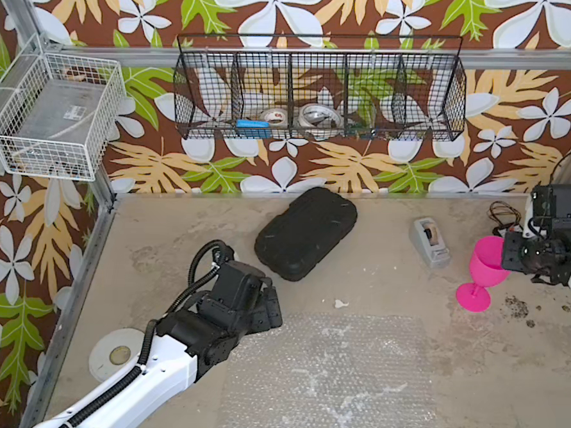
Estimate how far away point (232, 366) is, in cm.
93.2
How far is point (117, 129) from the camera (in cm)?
111.3
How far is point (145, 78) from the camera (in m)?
1.009
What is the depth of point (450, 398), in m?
0.906
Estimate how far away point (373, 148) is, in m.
1.159
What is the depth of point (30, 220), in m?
0.941
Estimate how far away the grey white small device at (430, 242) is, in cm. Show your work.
Real span ≈ 12.8 cm
Edge pixels: (417, 217), (443, 266)
Span in pixels = √((443 − 417)² + (266 − 217)²) = 55 px
Focal length ≈ 470 px
Depth = focal length × real span ÷ span in pixels = 470 × 12.8 ÷ 55 = 109.4 cm
